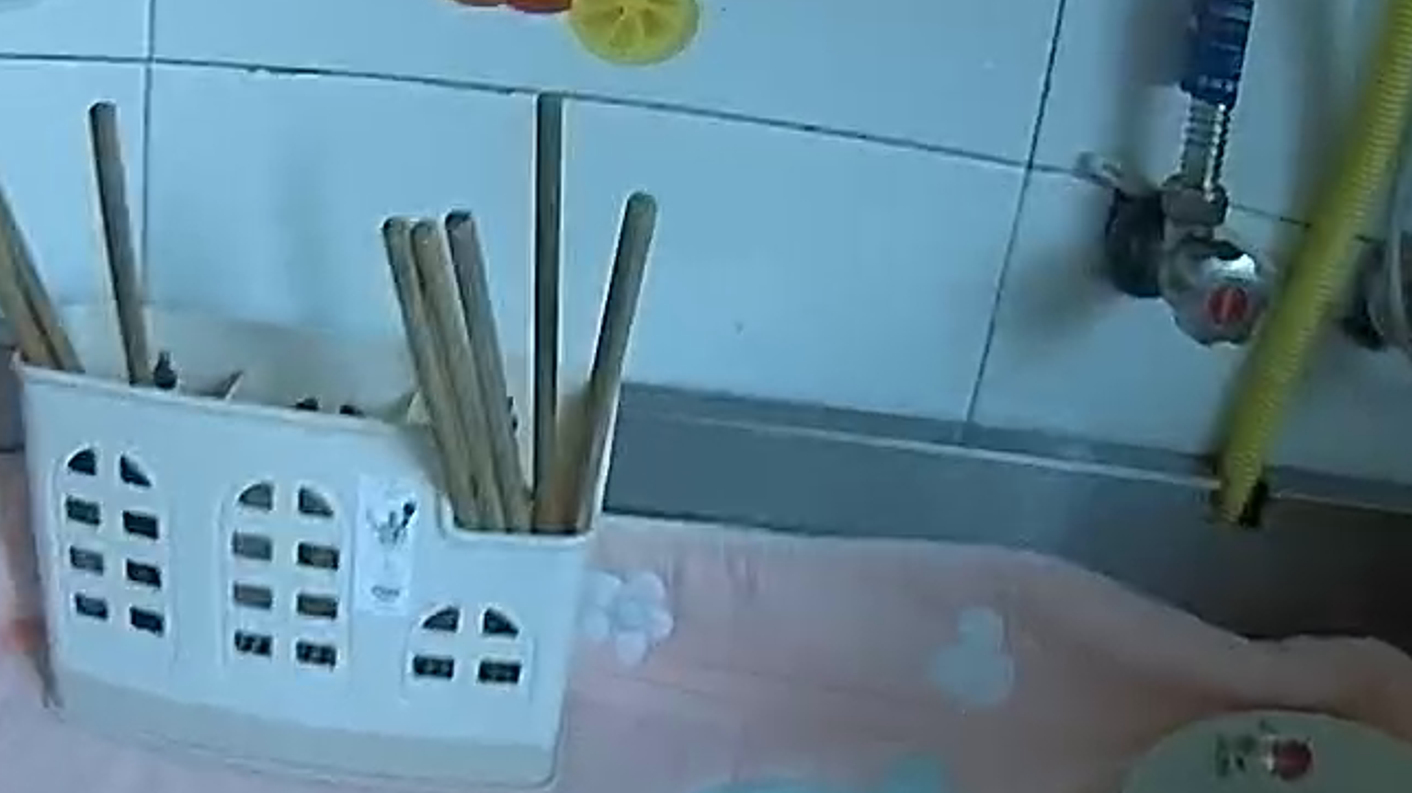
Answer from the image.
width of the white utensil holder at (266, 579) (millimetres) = 189
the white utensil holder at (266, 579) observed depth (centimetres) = 43.3
